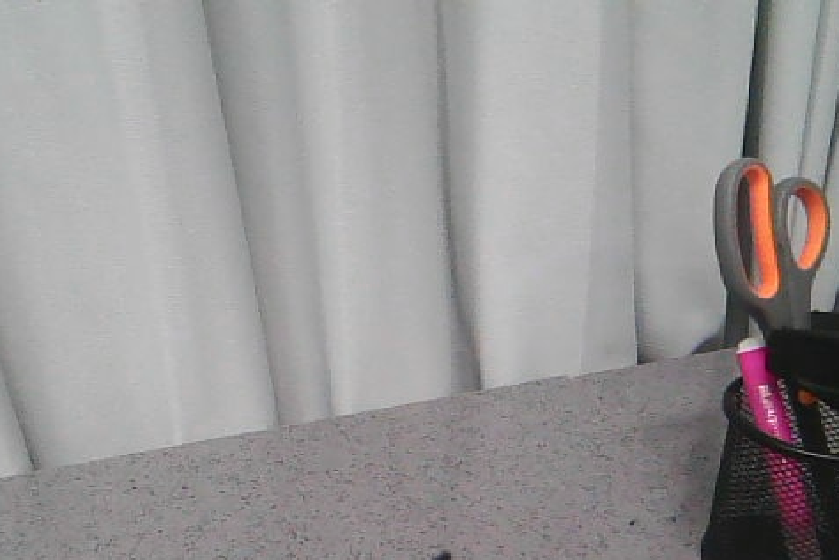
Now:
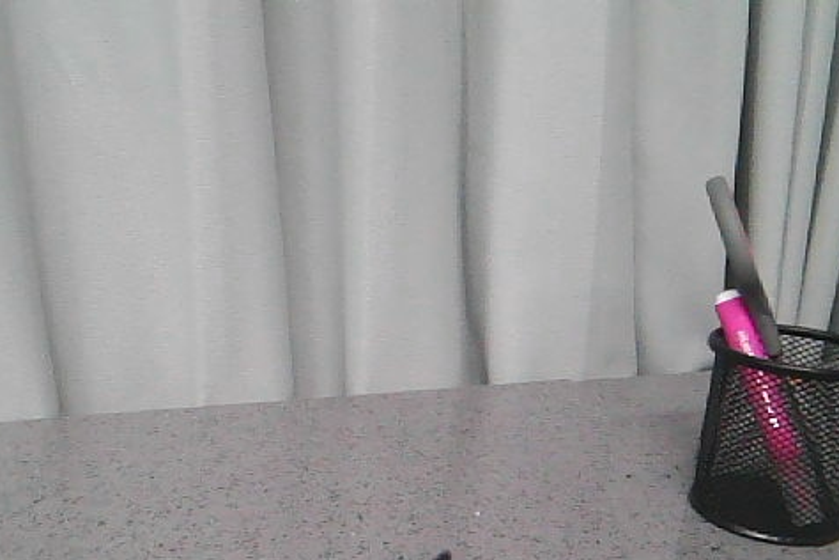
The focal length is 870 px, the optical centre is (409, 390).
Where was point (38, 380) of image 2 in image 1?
[1, 432]
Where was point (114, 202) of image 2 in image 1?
[62, 237]
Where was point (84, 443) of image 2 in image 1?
[56, 507]
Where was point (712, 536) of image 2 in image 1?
out of view
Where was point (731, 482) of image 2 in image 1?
[742, 546]
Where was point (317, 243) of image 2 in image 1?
[290, 259]
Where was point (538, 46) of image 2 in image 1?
[526, 28]
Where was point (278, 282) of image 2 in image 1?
[250, 310]
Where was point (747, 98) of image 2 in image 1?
[760, 54]
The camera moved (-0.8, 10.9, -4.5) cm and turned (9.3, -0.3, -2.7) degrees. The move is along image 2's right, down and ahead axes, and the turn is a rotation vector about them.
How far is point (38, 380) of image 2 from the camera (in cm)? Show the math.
Same point in image 1: (1, 432)
Lens distortion: small
Corrected for the turn = (1, 432) rotated by (-9.3, 0.3, 2.7) degrees = (-6, 556)
Disparity in y = 556 - 380 = 176 px
Pixels from centre = 556 - 390 = 166 px
Depth = (focal length * move down - pixels from centre * move ahead) / disparity = (870 * 10.9 - 166 * (-4.5)) / 176 = (9483 - (-747)) / 176 = 10230 / 176 = 58.1 cm
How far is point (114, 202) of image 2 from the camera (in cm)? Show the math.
Same point in image 1: (62, 237)
Lens distortion: small
Corrected for the turn = (62, 237) rotated by (-9.3, 0.3, 2.7) degrees = (77, 364)
Disparity in y = 364 - 202 = 162 px
Pixels from centre = 364 - 390 = -26 px
Depth = (focal length * move down - pixels from centre * move ahead) / disparity = (870 * 10.9 - (-26) * (-4.5)) / 162 = (9483 - 117) / 162 = 9366 / 162 = 57.8 cm
